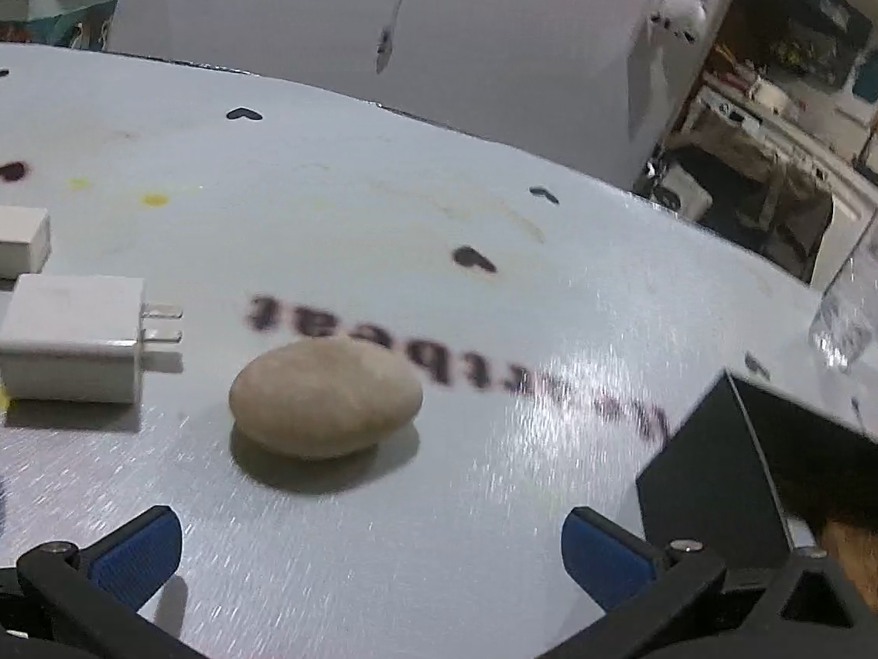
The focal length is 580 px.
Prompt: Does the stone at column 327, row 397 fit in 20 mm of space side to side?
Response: No

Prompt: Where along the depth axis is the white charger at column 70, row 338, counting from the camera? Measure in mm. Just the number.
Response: 169

